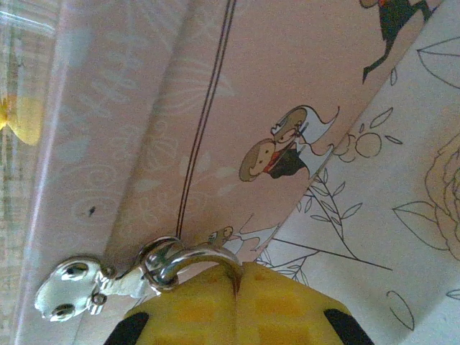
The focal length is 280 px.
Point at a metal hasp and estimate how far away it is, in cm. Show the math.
Pixel: (80, 284)
Edge pixels: (36, 292), (236, 257)
Size in the image = √((236 − 36)² + (292 − 257)²) = 203 px
Real size ≈ 4.9 cm
Depth = focal length × real size ÷ size in the image = 280 × 4.9 ÷ 203 = 6.8 cm
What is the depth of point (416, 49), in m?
0.08
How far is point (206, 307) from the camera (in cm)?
6.7
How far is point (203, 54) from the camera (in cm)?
4.9
